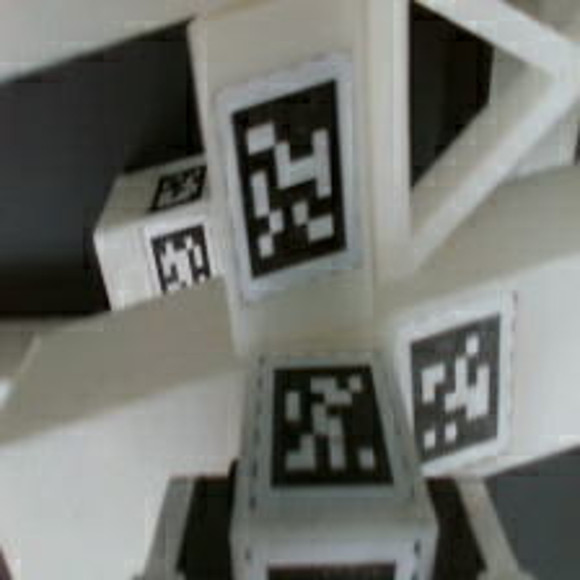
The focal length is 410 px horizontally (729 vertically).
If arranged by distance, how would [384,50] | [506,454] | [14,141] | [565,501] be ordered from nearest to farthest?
[384,50], [506,454], [14,141], [565,501]

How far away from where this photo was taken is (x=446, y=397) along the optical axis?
9.1cm

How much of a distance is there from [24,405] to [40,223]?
0.318 ft

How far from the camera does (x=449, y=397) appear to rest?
91 millimetres

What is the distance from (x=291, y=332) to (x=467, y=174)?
4.1 centimetres

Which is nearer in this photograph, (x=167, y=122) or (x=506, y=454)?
(x=506, y=454)

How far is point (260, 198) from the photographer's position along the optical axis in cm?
7.7

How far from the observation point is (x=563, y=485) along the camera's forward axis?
0.226 m

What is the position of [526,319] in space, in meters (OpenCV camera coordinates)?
(0.050, 0.004, 0.088)

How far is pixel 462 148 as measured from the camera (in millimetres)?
90

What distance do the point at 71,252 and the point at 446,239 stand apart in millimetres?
154

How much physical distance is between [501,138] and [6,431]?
11.1cm

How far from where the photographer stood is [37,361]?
0.337ft

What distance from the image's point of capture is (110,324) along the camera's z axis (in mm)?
105

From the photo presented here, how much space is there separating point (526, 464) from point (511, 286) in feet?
0.541

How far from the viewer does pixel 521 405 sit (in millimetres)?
94

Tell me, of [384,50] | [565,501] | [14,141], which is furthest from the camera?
[565,501]

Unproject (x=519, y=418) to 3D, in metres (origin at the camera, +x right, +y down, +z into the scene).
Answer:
(0.052, 0.017, 0.095)

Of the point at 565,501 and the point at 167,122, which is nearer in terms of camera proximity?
the point at 167,122

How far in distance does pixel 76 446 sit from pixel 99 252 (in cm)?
6.2

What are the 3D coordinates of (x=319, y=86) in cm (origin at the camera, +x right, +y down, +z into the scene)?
(0.5, -2.0, 7.3)

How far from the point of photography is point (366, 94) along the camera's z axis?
77 mm

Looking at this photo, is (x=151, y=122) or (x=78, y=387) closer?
(x=78, y=387)
